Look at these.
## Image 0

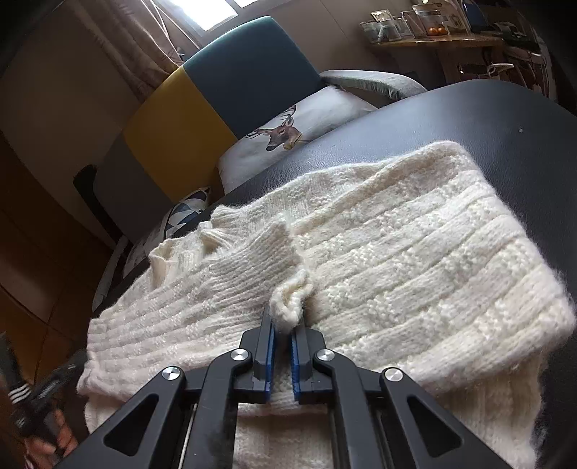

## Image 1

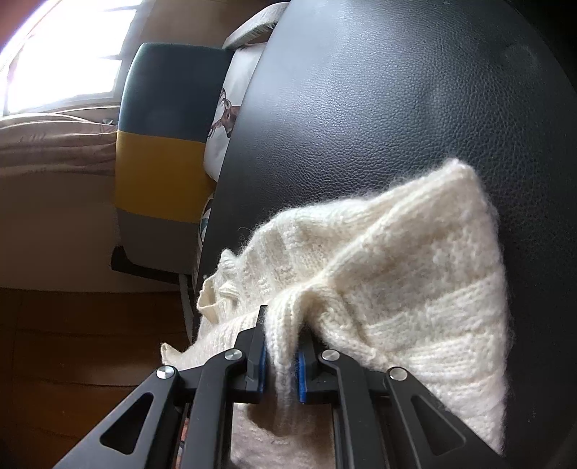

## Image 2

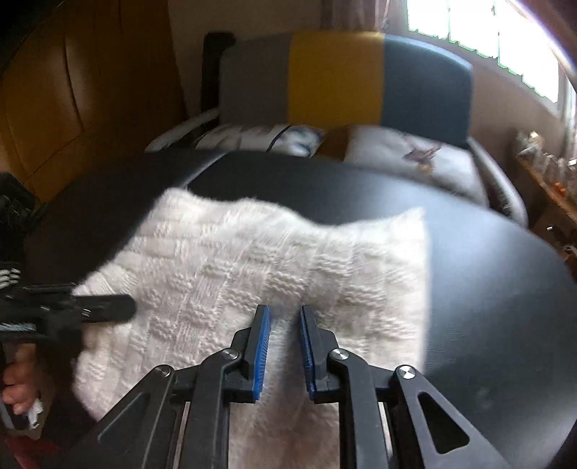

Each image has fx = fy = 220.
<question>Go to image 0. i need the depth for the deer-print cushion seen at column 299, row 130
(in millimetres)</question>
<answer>514</answer>
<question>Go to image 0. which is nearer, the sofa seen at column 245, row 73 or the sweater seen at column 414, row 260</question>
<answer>sweater</answer>
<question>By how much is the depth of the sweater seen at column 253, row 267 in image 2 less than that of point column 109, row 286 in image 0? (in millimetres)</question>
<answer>582</answer>
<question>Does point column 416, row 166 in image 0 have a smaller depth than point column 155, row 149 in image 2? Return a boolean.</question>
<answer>True</answer>
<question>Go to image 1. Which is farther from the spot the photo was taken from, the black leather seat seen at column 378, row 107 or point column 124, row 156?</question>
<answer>point column 124, row 156</answer>
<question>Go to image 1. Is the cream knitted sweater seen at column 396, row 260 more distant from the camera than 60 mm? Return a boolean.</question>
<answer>True</answer>
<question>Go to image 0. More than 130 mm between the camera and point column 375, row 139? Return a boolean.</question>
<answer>True</answer>
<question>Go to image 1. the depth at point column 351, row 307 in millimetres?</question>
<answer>97</answer>
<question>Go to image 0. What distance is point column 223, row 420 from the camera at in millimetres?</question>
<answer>47</answer>
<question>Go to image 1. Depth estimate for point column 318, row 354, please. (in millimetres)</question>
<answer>82</answer>
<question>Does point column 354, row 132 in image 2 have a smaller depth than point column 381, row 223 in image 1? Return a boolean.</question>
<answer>False</answer>
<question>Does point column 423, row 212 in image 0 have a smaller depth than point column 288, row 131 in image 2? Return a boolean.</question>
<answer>True</answer>
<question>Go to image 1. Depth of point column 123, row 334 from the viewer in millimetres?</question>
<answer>1191</answer>
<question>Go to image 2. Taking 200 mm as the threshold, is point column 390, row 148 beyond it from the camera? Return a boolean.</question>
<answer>True</answer>
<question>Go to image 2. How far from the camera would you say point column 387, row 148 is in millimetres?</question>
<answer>574</answer>
